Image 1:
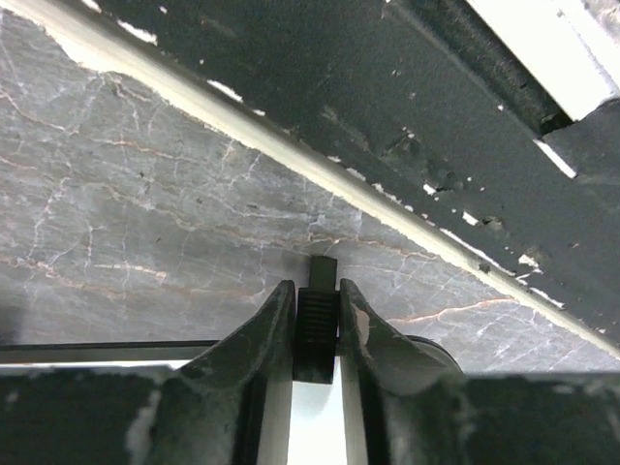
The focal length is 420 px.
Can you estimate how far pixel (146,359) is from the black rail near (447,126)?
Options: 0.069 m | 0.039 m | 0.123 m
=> 0.123 m
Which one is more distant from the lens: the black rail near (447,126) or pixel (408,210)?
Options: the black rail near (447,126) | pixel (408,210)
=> pixel (408,210)
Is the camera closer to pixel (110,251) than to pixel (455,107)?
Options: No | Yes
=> No
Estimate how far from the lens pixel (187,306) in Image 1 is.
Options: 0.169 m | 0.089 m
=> 0.169 m
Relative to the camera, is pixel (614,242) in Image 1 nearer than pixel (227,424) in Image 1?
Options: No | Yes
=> No
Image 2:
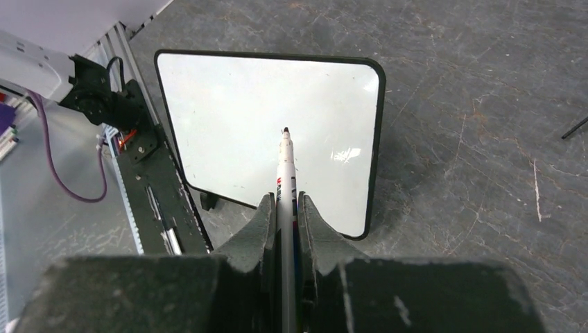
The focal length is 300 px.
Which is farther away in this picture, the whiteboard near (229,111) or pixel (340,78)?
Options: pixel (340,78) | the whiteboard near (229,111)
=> the whiteboard near (229,111)
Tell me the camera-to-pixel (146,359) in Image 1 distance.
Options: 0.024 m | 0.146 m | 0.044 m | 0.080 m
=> 0.146 m
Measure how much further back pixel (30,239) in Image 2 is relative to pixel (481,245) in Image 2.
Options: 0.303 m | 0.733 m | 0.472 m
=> 0.303 m
